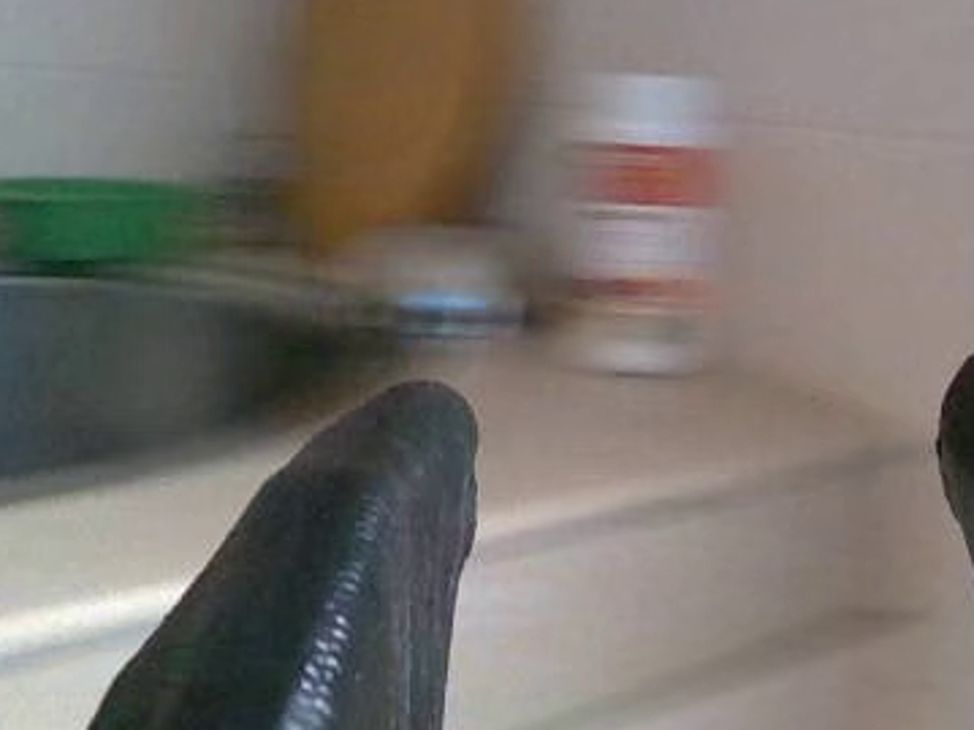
### How wide should I open the fingers to get around the white bottle?
The white bottle: about 6.9 centimetres.

### Work out how long the white bottle is.
Maybe 13.4 centimetres.

